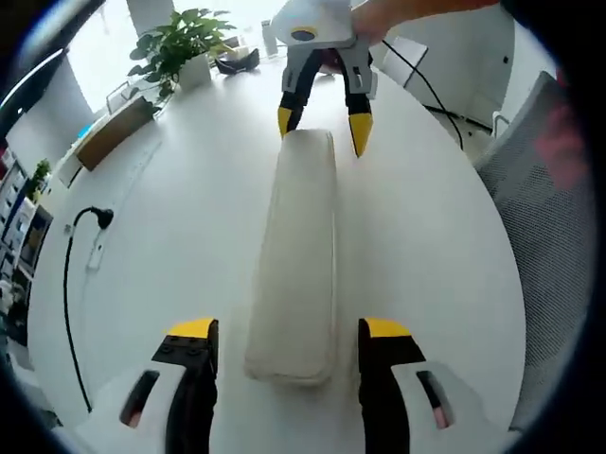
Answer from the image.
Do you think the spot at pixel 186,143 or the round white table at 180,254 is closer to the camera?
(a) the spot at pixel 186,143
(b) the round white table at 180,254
b
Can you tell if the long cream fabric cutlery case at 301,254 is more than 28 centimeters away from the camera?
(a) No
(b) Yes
a
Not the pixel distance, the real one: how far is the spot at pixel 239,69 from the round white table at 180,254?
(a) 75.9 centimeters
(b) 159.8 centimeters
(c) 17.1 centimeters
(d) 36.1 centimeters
a
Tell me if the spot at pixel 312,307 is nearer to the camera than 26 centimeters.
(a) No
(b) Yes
b
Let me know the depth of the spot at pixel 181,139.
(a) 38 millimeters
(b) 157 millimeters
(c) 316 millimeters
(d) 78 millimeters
c
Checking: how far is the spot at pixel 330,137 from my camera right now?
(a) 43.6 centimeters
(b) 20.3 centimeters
b
